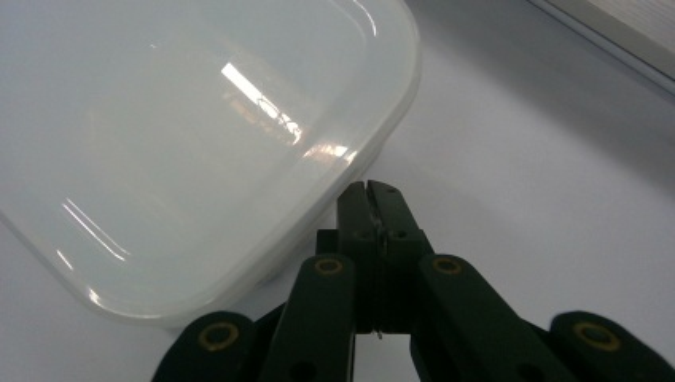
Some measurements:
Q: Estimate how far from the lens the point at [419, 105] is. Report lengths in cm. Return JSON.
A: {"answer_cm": 16.0}
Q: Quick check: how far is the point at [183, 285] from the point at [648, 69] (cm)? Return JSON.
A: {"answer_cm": 22.1}
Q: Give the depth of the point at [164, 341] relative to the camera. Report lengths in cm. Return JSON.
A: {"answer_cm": 13.6}
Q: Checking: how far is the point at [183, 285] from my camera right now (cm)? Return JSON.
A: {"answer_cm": 13.0}
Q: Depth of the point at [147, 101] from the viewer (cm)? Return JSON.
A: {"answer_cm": 16.1}
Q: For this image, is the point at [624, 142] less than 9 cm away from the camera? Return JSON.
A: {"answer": false}
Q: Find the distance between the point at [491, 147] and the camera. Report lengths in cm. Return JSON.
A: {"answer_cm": 15.5}
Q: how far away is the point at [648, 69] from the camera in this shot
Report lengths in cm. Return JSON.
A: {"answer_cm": 15.6}
